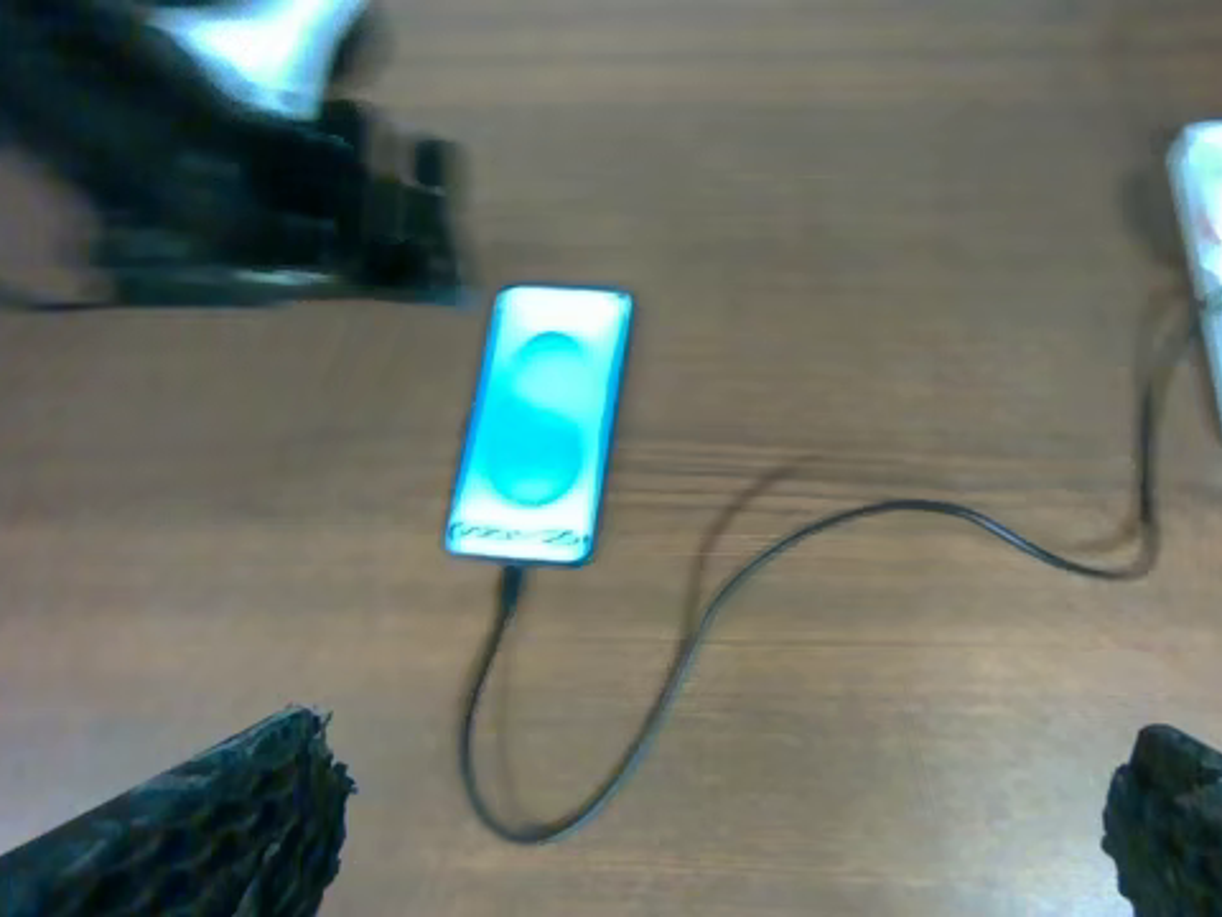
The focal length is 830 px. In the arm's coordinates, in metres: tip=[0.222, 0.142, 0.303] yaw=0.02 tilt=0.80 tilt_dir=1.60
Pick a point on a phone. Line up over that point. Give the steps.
Phone: pixel (523, 518)
Where the gripper would land: (743, 771)
Offset right in the picture ≈ -0.114 m
Offset up in the picture ≈ 0.122 m
Picture right, in the arm's axes = (cos(yaw), sin(yaw)) = (cos(0.02), sin(0.02)) = (1.000, 0.020)
Picture up, in the arm's axes = (-sin(yaw), cos(yaw)) = (-0.020, 1.000)
Move = offset right · picture right + offset up · picture up = -0.114 · (1.000, 0.020) + 0.122 · (-0.020, 1.000) = (-0.116, 0.120) m
New position = tip + move = (0.222, 0.142) + (-0.116, 0.120) = (0.106, 0.262) m
Distance to move = √((-0.116)² + 0.120²) = 0.167 m
Lined up before the move (within 0.02 m)? 0.167 ≥ 0.02, so no
